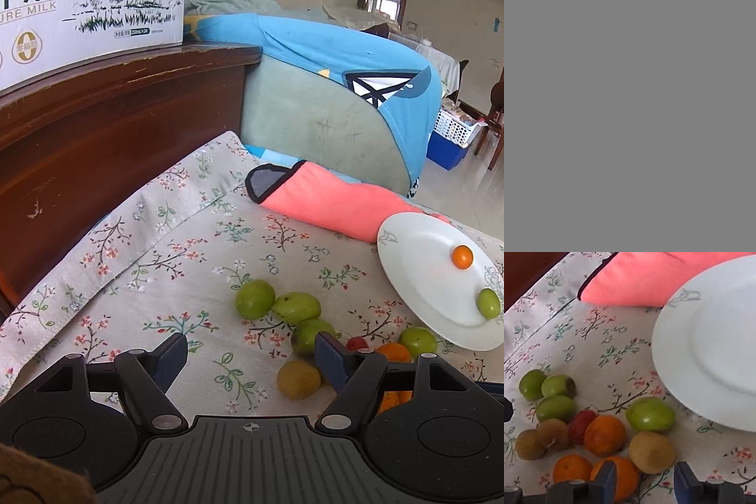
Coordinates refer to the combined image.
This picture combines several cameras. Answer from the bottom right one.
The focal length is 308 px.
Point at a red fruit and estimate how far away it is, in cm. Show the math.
Pixel: (583, 426)
Opposite edges: (571, 443), (588, 409)
Apparent size = sqrt((588 - 571)**2 + (443 - 409)**2) = 38 px
Real size ~ 3.1 cm
Distance = focal length * real size / apparent size = 308 * 3.1 / 38 = 25.1 cm
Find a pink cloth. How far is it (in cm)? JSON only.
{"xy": [646, 271], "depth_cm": 33.6}
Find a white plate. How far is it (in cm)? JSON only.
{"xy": [728, 349], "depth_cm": 24.2}
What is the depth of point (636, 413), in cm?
21.7
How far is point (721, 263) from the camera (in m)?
0.303
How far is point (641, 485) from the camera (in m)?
0.207
